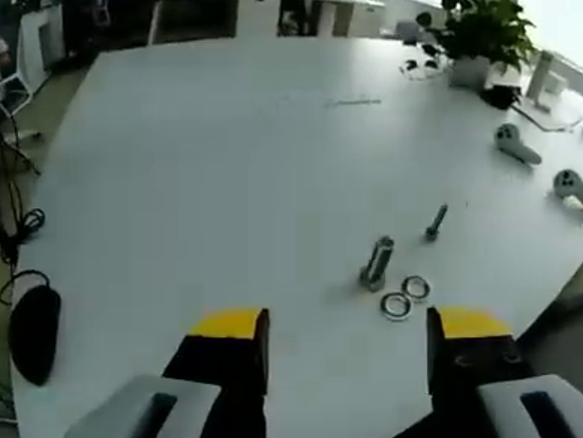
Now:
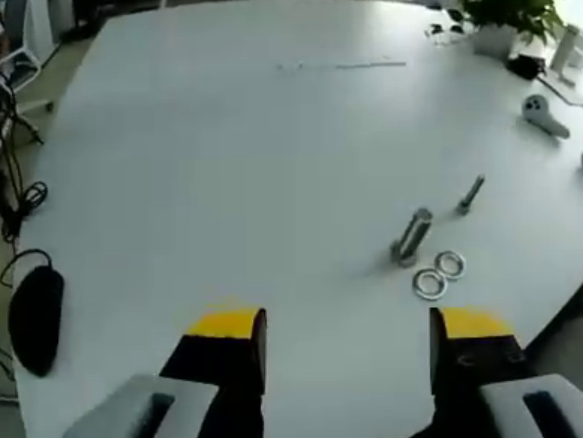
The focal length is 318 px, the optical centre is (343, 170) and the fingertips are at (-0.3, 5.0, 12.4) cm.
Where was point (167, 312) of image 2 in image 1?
[158, 327]
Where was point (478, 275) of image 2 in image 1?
[446, 296]
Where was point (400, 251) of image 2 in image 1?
[368, 276]
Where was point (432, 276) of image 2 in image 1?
[399, 299]
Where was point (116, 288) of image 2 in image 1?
[110, 306]
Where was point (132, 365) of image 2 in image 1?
[131, 370]
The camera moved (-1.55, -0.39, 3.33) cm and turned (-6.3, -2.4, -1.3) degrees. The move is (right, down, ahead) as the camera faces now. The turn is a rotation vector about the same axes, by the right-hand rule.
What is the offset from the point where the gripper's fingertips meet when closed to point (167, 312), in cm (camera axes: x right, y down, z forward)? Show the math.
In image 1: (158, 327)
Lens distortion: too large to triangulate
Depth by eye ≈ 22.9 cm
Right of the camera ≈ -15.6 cm
Down from the camera ≈ 12.6 cm
Offset = (right, down, depth) - fingertips = (-15.6, 12.6, 22.9) - (-0.3, 5.0, 12.4) = (-15.3, 7.6, 10.5) cm
Would closing now pinch that exact spot? no
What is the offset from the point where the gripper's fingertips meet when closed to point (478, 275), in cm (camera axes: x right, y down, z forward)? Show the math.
In image 1: (446, 296)
Lens distortion: too large to triangulate
Depth by eye ≈ 31.2 cm
Right of the camera ≈ 14.8 cm
Down from the camera ≈ 11.5 cm
Offset = (right, down, depth) - fingertips = (14.8, 11.5, 31.2) - (-0.3, 5.0, 12.4) = (15.1, 6.5, 18.8) cm
Would closing now pinch that exact spot? no
